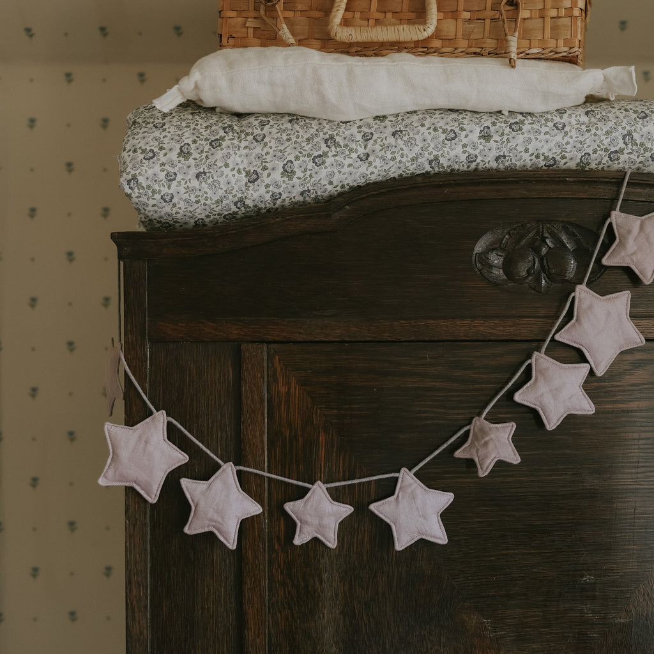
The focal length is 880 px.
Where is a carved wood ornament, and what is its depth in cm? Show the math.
Location: (537, 255)
Edge pixels: (472, 260), (607, 248)
Span in the image = √((607 − 472)² + (260 − 248)²) = 136 px
Physical span ≈ 16.3 cm
Depth = focal length × physical span ÷ span in the image = 880 × 16.3 ÷ 136 = 105.5 cm
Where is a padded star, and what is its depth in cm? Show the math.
Location: (140, 456)
Edge pixels: (119, 485), (165, 411)
Span in the image = √((165 − 119)² + (485 − 411)²) = 87 px
Physical span ≈ 10.5 cm
Depth = focal length × physical span ÷ span in the image = 880 × 10.5 ÷ 87 = 106.2 cm
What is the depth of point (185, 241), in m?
1.057
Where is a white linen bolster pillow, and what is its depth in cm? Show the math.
Location: (385, 83)
Edge pixels: (156, 99), (633, 83)
Span in the image = √((633 − 156)² + (99 − 83)²) = 477 px
Physical span ≈ 58.5 cm
Depth = focal length × physical span ÷ span in the image = 880 × 58.5 ÷ 477 = 107.9 cm
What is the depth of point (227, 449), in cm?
107.1
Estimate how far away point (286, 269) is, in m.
1.059
